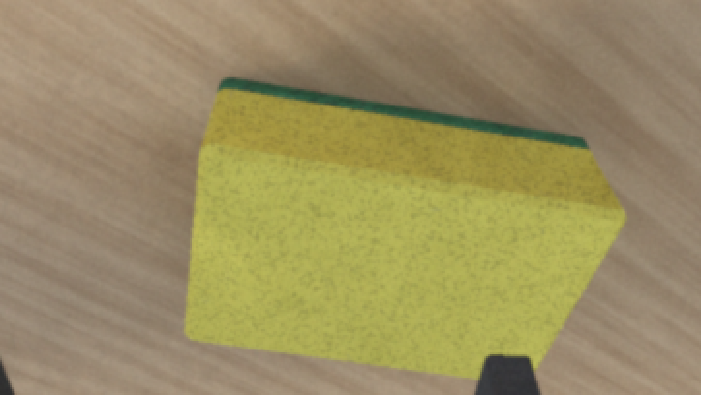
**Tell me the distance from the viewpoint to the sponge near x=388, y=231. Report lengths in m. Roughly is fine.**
0.17 m

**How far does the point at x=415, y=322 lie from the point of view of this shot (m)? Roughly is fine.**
0.19 m

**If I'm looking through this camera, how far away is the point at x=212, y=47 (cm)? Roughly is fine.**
18 cm

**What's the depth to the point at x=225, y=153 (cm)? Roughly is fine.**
16 cm

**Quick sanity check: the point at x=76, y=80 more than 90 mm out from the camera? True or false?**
true

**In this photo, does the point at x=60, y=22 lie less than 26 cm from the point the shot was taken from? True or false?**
true

